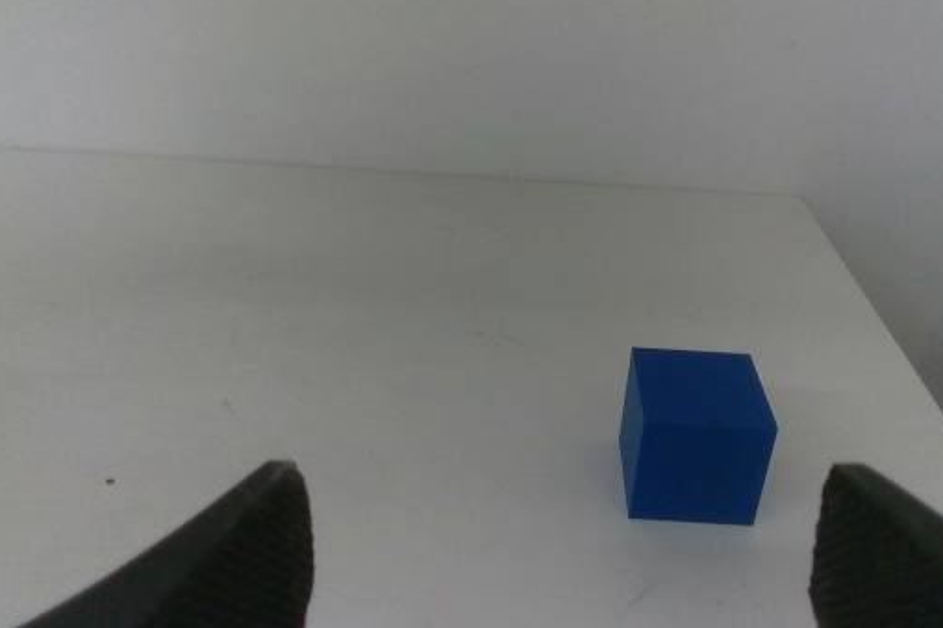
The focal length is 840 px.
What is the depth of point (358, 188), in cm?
61.5
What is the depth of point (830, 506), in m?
0.11
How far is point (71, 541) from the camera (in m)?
0.31
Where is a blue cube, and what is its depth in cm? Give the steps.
Position in the image: (691, 432)
Endpoints: (693, 521), (704, 352)
Span in pixels = √((704 - 693)² + (521 - 352)²) = 169 px
Actual span ≈ 6.9 cm
Distance from the camera = focal length · actual span / span in pixels = 840 · 6.9 / 169 = 34.3 cm
